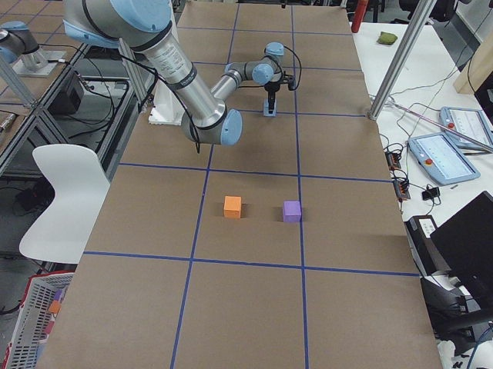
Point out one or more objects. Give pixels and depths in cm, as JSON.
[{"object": "red cylinder", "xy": [360, 11], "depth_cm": 201.2}, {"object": "white plastic basket", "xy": [43, 294], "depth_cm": 165.7}, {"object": "green bean bag", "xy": [387, 38], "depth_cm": 201.5}, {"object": "orange circuit board", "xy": [401, 187], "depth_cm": 127.7}, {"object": "aluminium frame post", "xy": [422, 11], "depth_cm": 101.4}, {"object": "black monitor", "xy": [465, 241], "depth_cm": 86.6}]
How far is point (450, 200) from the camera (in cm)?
127.8
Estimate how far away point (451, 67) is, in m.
1.863
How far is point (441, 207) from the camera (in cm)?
126.2
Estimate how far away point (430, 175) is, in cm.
134.1
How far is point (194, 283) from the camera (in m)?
0.974
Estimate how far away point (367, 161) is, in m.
1.277
